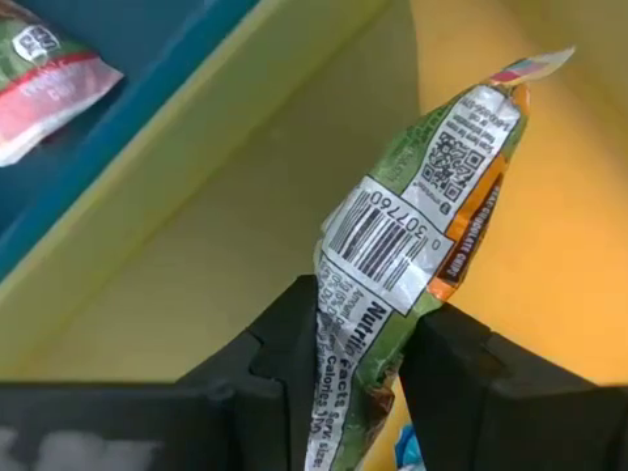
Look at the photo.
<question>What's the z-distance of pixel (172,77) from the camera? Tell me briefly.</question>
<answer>Along the camera's viewing axis, pixel (172,77) is 8 centimeters out.</answer>
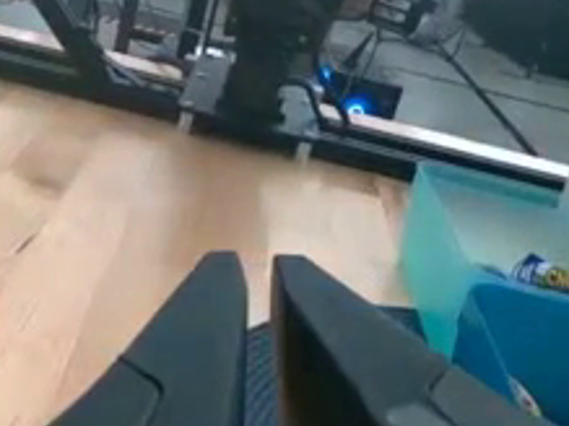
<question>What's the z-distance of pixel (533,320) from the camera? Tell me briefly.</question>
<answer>Along the camera's viewing axis, pixel (533,320) is 45 centimeters out.</answer>
